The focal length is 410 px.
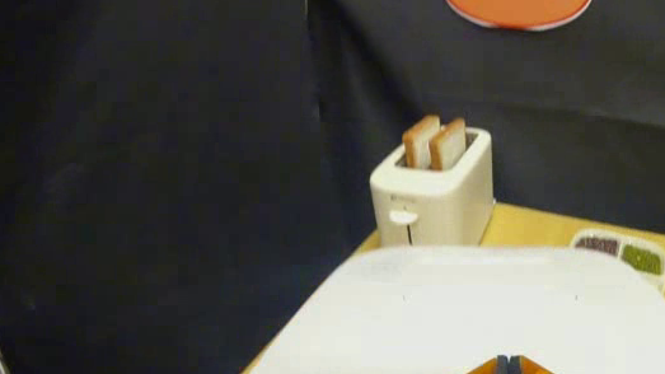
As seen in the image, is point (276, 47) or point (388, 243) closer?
point (388, 243)

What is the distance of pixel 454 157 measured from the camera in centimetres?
49.6

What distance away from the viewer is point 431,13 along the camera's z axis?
63.0 cm

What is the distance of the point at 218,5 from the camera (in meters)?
0.609

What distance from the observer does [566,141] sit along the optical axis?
585 mm

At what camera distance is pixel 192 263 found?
2.388 ft

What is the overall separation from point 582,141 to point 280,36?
576 mm

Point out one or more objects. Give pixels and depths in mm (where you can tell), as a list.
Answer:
- small divided dish (626,249)
- white rice cooker (486,333)
- toaster (430,187): 447 mm

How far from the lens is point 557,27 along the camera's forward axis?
1.721 feet

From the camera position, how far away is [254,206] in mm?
778

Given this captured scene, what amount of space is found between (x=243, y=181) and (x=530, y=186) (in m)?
0.526

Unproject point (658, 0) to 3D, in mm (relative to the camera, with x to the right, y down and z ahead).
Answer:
(450, -346, 410)

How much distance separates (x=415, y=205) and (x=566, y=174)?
1.109ft

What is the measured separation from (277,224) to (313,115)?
0.248m

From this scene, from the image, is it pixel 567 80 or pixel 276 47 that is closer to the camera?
pixel 567 80

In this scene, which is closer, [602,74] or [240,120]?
[602,74]

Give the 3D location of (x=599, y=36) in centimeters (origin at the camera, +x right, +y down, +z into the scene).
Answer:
(38.6, -28.1, 49.1)

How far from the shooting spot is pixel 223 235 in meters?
0.755
